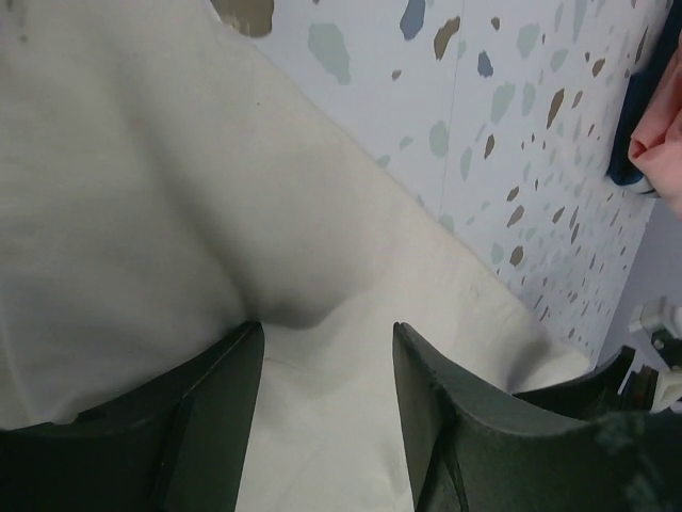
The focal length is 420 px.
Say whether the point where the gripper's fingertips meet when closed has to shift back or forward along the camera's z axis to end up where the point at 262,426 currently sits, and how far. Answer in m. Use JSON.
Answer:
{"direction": "forward", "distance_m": 0.023}

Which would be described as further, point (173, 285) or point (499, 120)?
point (499, 120)

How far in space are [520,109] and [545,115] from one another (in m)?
0.03

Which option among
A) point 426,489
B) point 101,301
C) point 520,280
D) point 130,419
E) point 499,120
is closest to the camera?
point 130,419

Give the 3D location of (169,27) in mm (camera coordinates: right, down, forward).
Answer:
(-44, -57, 101)

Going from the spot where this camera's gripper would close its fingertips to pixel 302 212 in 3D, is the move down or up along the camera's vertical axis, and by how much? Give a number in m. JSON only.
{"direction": "up", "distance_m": 0.041}

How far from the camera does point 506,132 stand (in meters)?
0.23

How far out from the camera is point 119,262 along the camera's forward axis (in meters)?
0.11

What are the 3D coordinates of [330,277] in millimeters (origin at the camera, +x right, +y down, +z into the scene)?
(-7, 8, 171)

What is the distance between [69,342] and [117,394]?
2.3 cm

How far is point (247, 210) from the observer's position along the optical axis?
0.443 ft

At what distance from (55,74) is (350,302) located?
13.0 centimetres

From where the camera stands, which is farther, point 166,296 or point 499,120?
point 499,120

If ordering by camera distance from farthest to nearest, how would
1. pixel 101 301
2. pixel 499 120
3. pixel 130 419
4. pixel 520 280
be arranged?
pixel 520 280 > pixel 499 120 > pixel 101 301 > pixel 130 419

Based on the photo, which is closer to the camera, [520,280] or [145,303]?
[145,303]

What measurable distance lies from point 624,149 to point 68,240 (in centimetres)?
41.1

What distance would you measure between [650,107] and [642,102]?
0.01m

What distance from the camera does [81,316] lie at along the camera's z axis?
0.11 m

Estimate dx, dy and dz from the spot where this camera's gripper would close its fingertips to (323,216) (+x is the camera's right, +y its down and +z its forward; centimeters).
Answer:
(-0.1, -4.1, 1.0)

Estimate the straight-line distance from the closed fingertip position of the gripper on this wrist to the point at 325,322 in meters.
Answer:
0.03

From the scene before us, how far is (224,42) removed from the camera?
11.1 centimetres

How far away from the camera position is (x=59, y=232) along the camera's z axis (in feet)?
0.33

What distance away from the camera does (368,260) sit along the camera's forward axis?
186 mm

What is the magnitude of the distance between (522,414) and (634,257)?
0.66m

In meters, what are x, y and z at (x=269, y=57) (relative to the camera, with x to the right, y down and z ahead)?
(-0.023, -0.059, 0.121)

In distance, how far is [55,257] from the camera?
0.335ft

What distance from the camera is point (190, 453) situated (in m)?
0.08
